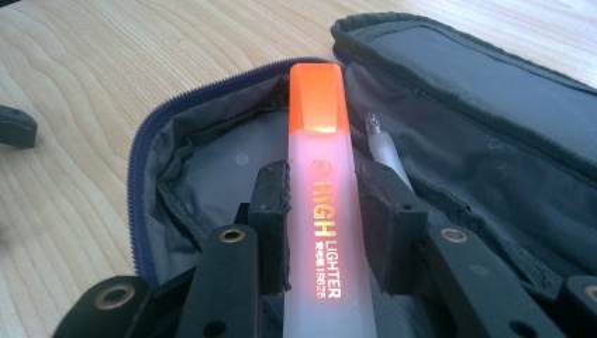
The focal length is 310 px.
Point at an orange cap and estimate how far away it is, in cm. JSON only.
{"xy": [317, 113], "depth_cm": 11.6}
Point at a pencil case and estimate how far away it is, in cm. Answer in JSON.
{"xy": [487, 117], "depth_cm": 12.8}
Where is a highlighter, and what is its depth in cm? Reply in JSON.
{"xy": [328, 304], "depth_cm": 7.7}
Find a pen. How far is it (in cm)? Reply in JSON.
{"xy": [382, 147], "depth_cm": 14.3}
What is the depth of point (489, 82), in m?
0.153
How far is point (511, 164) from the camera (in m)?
0.128
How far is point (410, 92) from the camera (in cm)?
15.2
